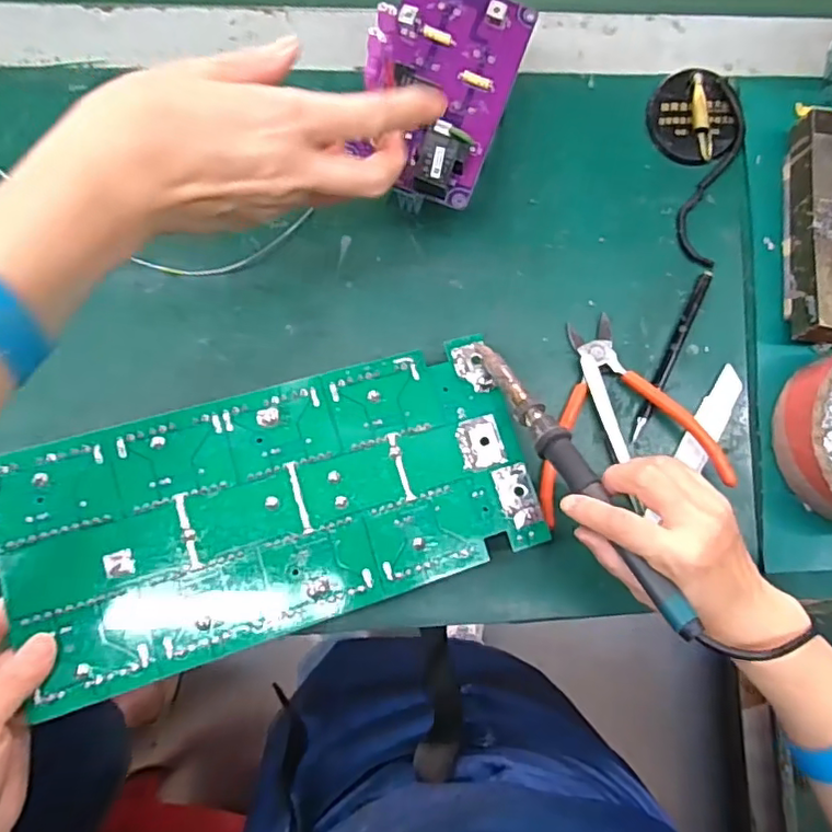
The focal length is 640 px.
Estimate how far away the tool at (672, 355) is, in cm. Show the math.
Edge pixels: (707, 270), (633, 440)
True size parallel to the image plane ≈ 13.3 cm
Size in the image = √((707 − 633)² + (440 − 270)²) = 185 px
Distance from the camera = focal length × true size / size in the image = 640 × 13.3 / 185 = 46.0 cm
